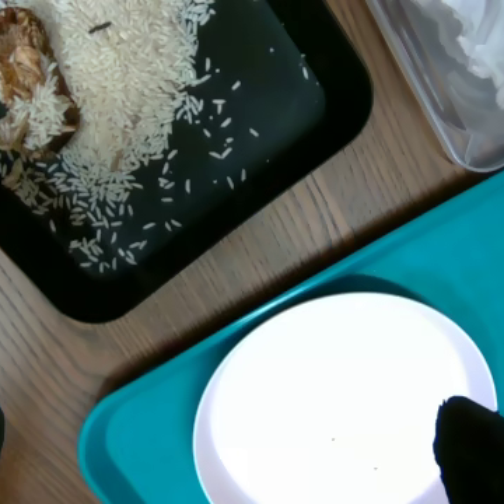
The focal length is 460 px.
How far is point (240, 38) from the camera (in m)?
0.234
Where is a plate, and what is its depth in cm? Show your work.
Position in the image: (346, 399)
Endpoints: (200, 398), (496, 398)
Apparent size = 496 - 200 = 296 px
Real size ≈ 18.9 cm
Distance = focal length × real size / apparent size = 460 × 18.9 / 296 = 29.4 cm
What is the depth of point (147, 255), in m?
0.260
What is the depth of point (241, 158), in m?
0.250
